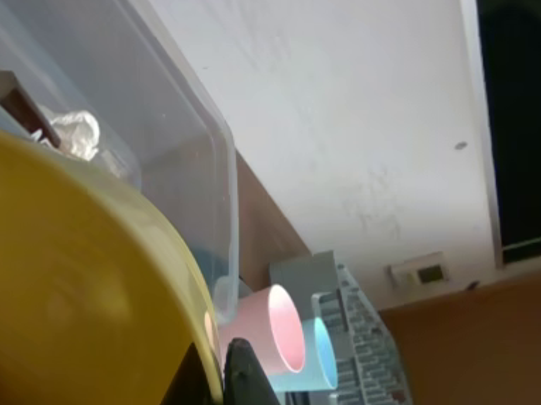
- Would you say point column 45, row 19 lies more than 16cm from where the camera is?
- Yes
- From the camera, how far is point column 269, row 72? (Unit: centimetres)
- About 65.3cm
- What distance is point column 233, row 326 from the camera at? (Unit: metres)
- About 0.391m
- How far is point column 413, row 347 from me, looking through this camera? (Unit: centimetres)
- About 121.8cm
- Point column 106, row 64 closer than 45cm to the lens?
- Yes
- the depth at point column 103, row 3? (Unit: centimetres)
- About 30.1cm
